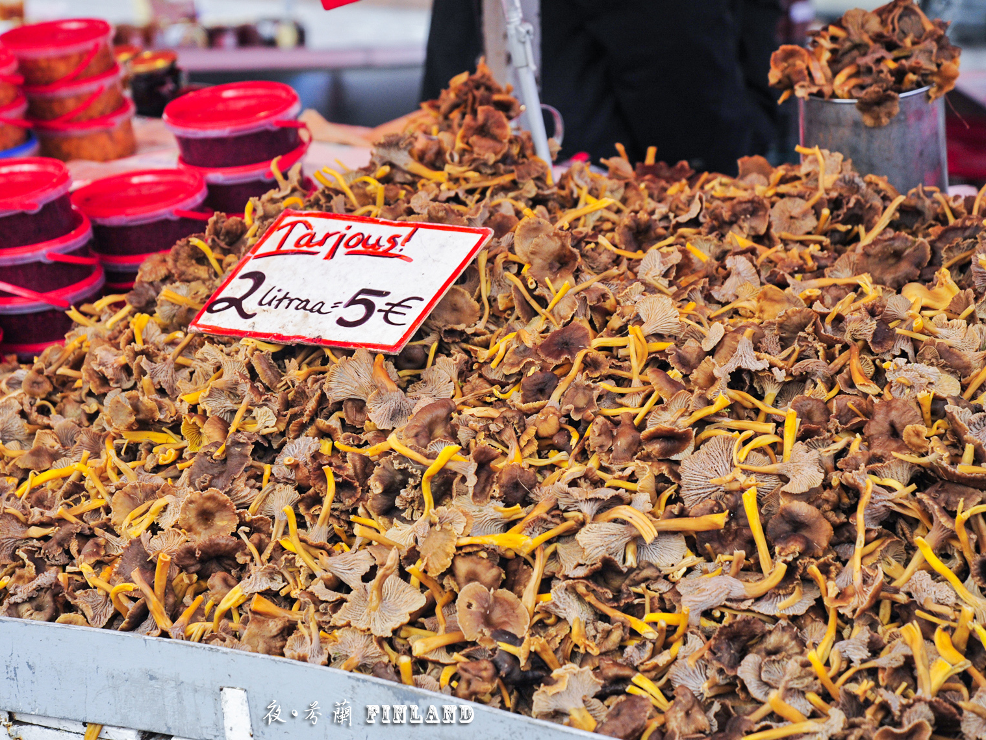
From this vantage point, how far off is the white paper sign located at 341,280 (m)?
around 1.028 metres
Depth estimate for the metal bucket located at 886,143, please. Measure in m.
around 1.170 metres
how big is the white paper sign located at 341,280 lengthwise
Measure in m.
around 0.212 metres
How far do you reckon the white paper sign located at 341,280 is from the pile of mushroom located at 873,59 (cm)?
around 47.2 centimetres
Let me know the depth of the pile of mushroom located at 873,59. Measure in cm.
around 115.2 centimetres
